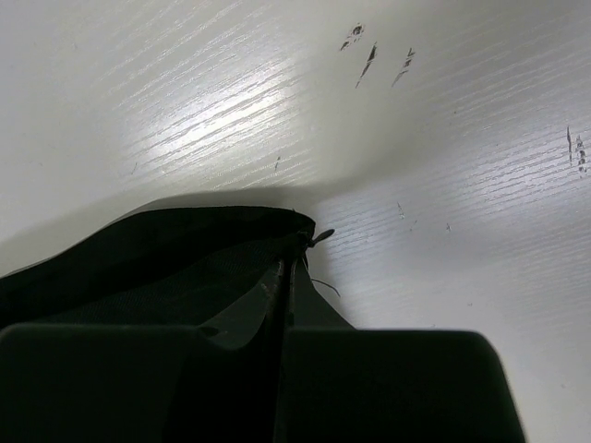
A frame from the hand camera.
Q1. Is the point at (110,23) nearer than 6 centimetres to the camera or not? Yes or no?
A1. no

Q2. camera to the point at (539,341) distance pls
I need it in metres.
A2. 0.187 metres or so.

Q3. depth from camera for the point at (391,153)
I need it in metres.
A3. Roughly 0.152 metres.

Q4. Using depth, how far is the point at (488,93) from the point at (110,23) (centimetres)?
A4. roughly 15.0 centimetres

